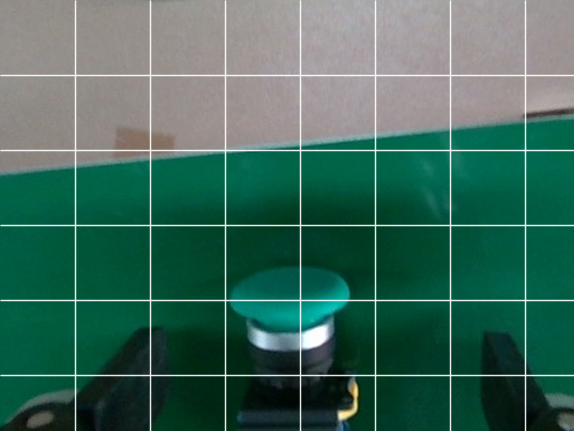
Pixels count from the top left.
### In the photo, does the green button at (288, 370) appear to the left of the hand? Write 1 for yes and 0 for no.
1

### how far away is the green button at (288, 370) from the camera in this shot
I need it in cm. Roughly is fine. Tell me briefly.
It's 16 centimeters away.

